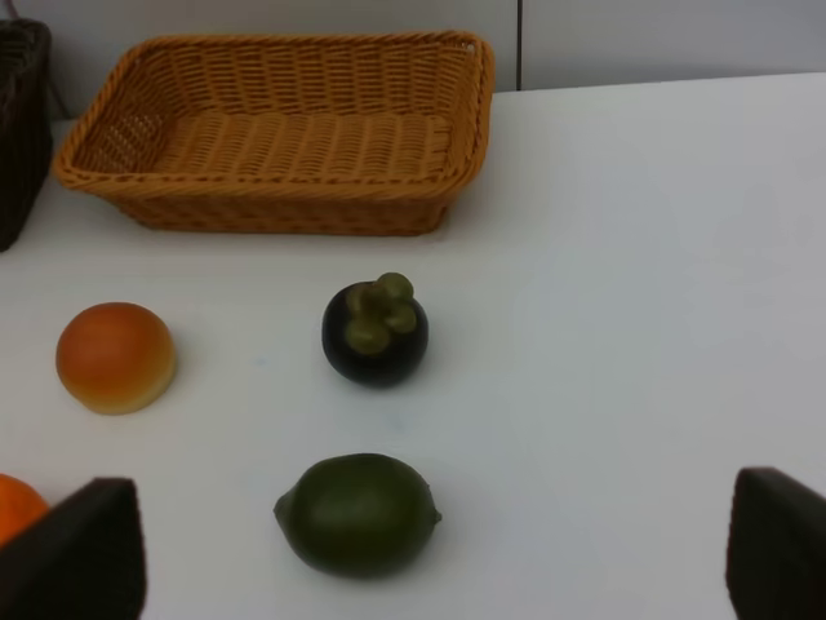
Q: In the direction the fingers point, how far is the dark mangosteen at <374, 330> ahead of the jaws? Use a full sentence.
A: The forward distance from the fingertips along the approach axis to the dark mangosteen at <374, 330> is 29.8 cm.
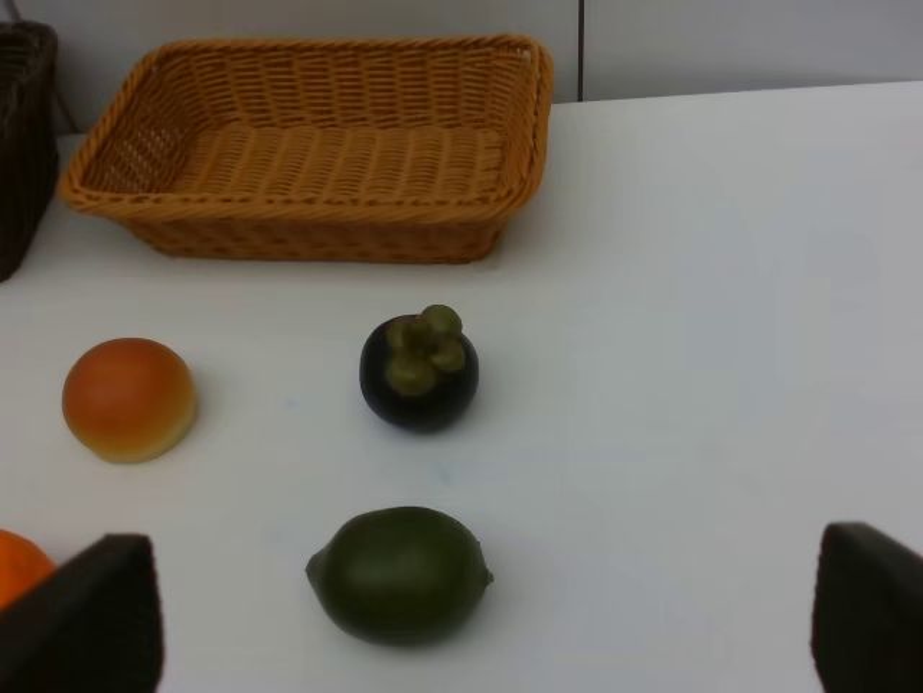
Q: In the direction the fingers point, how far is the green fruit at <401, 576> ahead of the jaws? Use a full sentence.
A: The forward distance from the fingertips along the approach axis to the green fruit at <401, 576> is 19.8 cm.
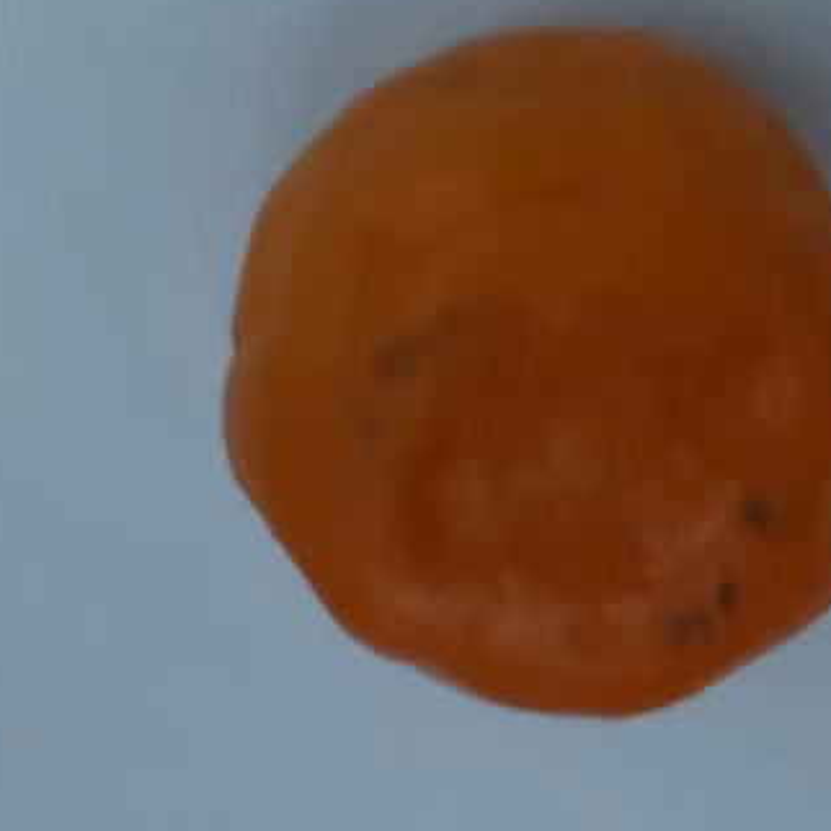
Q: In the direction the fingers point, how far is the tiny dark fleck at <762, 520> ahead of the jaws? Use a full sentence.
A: The forward distance from the fingertips along the approach axis to the tiny dark fleck at <762, 520> is 3.7 cm.
